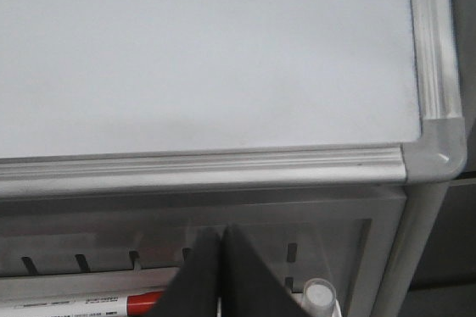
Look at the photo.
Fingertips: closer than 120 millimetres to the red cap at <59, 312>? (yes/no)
no
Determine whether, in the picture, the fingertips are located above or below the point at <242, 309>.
The fingertips appear above the point at <242, 309> in the picture.
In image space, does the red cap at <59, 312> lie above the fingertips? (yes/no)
No.
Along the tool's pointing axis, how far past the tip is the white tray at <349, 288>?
The forward distance from the fingertips along the gripper's pointing direction to the white tray at <349, 288> is 160 millimetres.
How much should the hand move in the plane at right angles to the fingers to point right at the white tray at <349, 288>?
Centering the claw on the white tray at <349, 288> means moving it 97 millimetres to the right and 145 millimetres down.
